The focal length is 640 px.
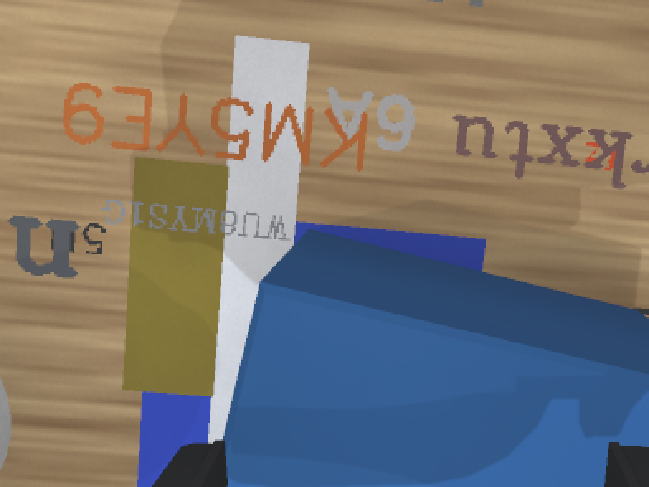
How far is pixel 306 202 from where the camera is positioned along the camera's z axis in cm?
17.8

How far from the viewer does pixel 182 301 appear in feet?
0.613

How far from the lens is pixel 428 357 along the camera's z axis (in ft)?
0.372

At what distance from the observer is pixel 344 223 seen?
178 millimetres

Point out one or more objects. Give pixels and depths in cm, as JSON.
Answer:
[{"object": "block", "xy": [458, 430], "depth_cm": 11.5}]

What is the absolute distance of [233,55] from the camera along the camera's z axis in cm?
17.4

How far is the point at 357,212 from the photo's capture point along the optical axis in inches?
6.98

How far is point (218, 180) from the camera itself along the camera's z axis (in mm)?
180
